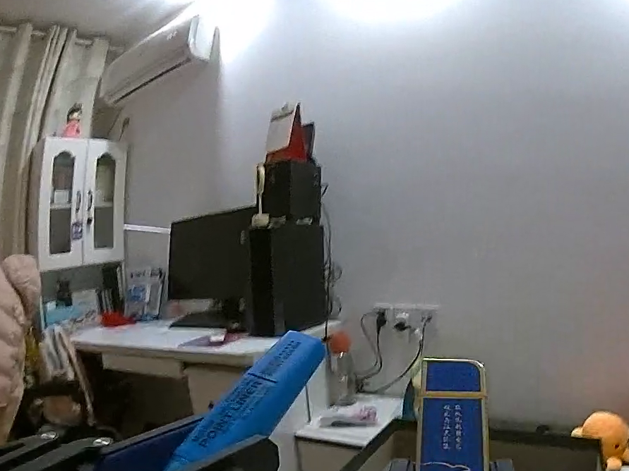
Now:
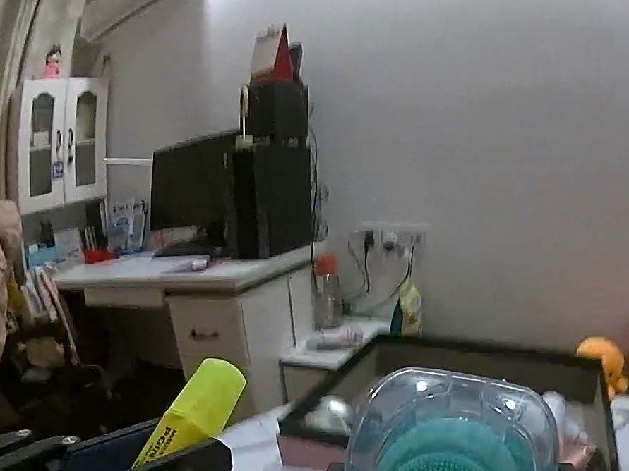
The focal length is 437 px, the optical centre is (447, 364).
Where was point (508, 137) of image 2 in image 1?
[513, 217]
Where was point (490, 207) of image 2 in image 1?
[497, 287]
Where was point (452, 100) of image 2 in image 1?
[459, 181]
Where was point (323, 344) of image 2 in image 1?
[338, 421]
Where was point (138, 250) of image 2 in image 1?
[154, 318]
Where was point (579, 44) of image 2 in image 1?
[579, 121]
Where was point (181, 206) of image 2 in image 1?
[198, 278]
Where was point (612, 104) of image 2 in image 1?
[611, 179]
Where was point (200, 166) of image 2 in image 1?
[217, 240]
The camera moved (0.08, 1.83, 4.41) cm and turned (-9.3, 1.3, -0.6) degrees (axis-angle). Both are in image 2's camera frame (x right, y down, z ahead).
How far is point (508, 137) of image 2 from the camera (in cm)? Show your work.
In image 1: (513, 217)
Lens distortion: too large to triangulate
Estimated depth ≈ 121.4 cm
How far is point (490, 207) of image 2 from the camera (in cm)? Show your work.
In image 1: (497, 287)
Lens distortion: too large to triangulate
Estimated depth ≈ 131.6 cm
